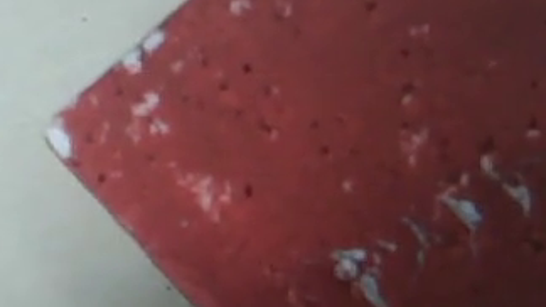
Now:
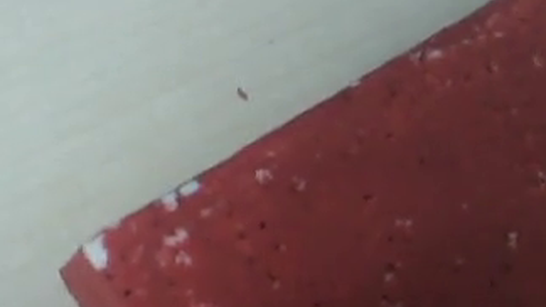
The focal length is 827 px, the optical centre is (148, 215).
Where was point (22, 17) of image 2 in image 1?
out of view
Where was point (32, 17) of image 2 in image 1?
out of view
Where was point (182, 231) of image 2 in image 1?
moved
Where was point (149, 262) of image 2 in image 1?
moved
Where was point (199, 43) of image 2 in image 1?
out of view
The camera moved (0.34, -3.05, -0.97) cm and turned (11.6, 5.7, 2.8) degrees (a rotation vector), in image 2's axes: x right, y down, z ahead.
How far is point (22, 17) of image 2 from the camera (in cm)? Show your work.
Same point in image 1: out of view, so can't triangulate
Estimated depth ≈ 17.5 cm
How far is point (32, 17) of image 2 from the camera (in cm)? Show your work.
Same point in image 1: out of view, so can't triangulate
Estimated depth ≈ 17.5 cm
